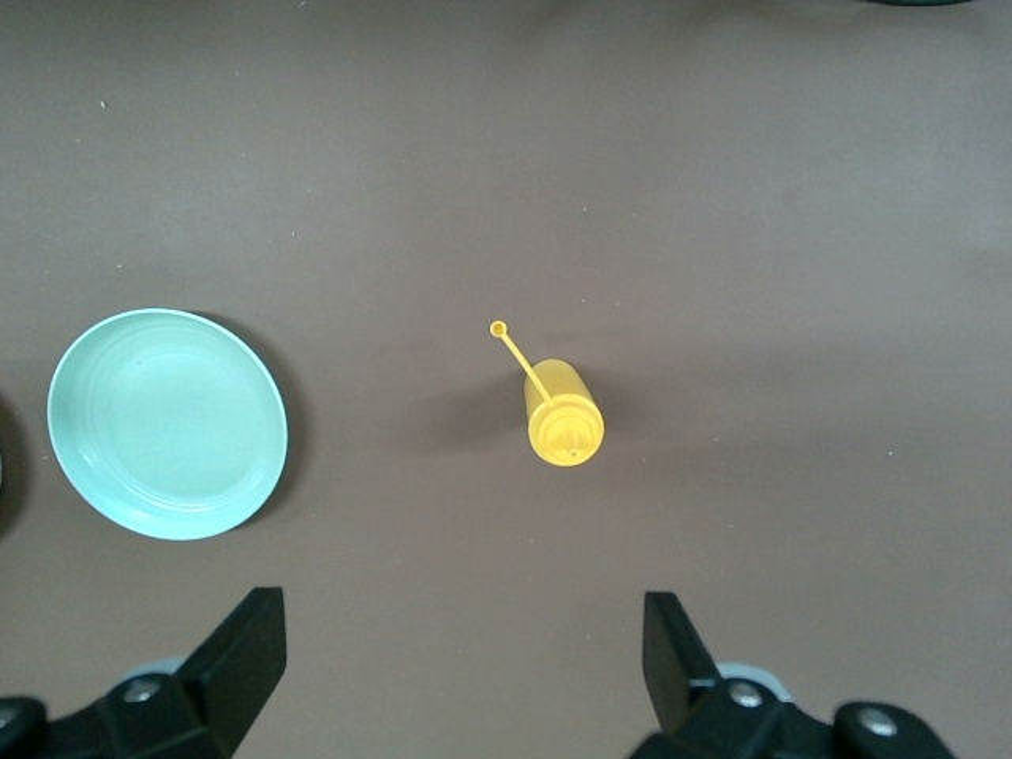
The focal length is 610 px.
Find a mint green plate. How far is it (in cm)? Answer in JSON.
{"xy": [166, 411], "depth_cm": 52.3}
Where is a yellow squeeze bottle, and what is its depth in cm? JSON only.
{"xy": [563, 415], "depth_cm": 37.7}
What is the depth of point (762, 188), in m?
0.492
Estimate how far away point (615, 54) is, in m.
0.474
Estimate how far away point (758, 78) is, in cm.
47.7
